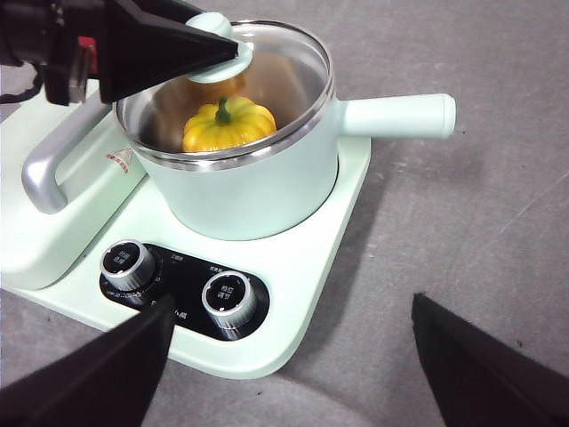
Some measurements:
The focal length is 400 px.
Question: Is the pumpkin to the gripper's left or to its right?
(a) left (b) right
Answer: (a) left

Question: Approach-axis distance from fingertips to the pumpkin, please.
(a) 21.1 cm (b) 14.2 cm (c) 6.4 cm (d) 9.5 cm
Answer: (a) 21.1 cm

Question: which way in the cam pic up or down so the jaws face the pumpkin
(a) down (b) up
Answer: (b) up

